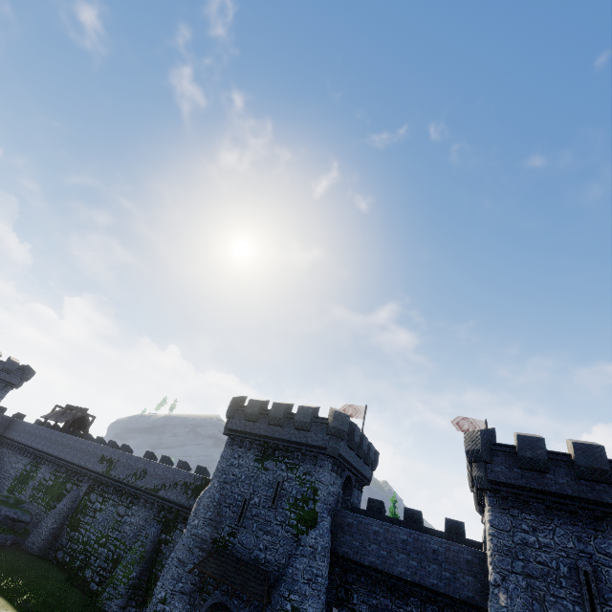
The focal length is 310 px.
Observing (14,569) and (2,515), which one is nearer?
(14,569)

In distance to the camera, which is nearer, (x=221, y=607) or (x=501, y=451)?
(x=501, y=451)

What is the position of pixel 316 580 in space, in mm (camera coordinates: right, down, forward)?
(671, 16776, 18672)

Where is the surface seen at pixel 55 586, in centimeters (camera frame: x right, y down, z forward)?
(-1992, 2236, 2438)

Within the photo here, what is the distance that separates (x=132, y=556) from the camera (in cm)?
2567

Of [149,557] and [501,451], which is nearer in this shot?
[501,451]

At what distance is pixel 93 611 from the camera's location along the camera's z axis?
2256 cm

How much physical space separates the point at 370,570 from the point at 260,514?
318 inches

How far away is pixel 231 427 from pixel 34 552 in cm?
2409

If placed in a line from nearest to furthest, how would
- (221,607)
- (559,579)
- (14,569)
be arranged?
(559,579) < (221,607) < (14,569)

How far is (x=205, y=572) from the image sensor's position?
66.3ft

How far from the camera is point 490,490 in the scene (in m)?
17.7

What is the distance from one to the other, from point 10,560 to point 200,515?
19.1 meters

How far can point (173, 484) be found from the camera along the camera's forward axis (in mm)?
29297

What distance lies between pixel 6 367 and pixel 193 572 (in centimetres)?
4375

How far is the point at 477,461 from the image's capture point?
1858 cm

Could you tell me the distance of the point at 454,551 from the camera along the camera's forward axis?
18.9m

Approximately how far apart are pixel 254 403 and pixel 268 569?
11304mm

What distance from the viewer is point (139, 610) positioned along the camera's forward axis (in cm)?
2416

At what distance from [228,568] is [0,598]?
1521cm

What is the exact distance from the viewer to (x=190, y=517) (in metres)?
23.3

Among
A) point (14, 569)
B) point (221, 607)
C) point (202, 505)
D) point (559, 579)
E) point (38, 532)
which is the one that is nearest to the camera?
point (559, 579)

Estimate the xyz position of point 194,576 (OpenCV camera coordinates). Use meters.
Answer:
(-7.64, 18.53, 20.98)
